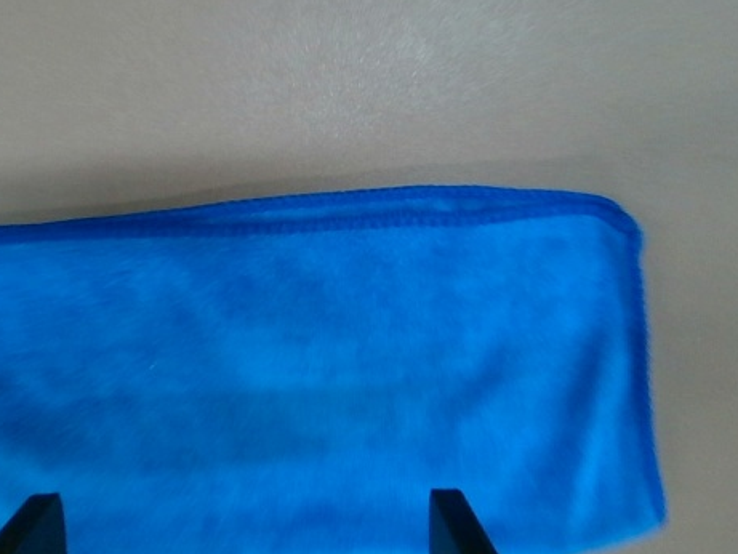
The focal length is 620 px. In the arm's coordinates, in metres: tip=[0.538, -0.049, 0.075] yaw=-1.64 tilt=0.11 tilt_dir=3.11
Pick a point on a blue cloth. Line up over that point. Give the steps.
Blue cloth: at (244, 383)
Where the gripper would land: (257, 387)
Offset right in the image ≈ -0.005 m
Offset up in the image ≈ 0.002 m
Image right, in the arm's axes = (cos(yaw), sin(yaw)) = (cos(-1.64), sin(-1.64)) = (-0.069, -0.998)
Image up, in the arm's axes = (-sin(yaw), cos(yaw)) = (0.998, -0.069)
Move = offset right · image right + offset up · image up = -0.005 · (-0.069, -0.998) + 0.002 · (0.998, -0.069) = (0.002, 0.005) m
Target = tip + move = (0.538, -0.049) + (0.002, 0.005) = (0.540, -0.044) m
Distance to move = √(0.002² + 0.005²) = 0.005 m
Lined up before moving (within 0.02 m)? 0.005 < 0.02, so yes
